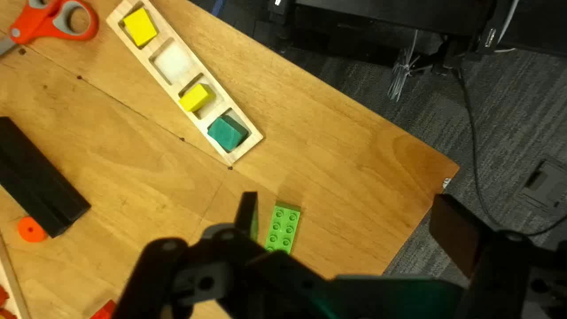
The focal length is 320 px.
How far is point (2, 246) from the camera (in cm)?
44.0
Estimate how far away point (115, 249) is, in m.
0.428
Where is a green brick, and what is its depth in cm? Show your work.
Position in the image: (282, 227)
Edges: (269, 224), (296, 231)
Apparent size = √((296 − 269)² + (231 − 224)²) = 28 px
True size ≈ 3.2 cm
Depth = focal length × true size ÷ apparent size = 320 × 3.2 ÷ 28 = 36.6 cm
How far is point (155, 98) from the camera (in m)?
0.387
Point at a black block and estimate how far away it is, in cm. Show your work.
Position in the image: (41, 177)
Edges: (10, 195), (48, 159)
Apparent size = √((48 − 10)² + (195 − 159)²) = 52 px
True size ≈ 6.7 cm
Depth = focal length × true size ÷ apparent size = 320 × 6.7 ÷ 52 = 41.2 cm
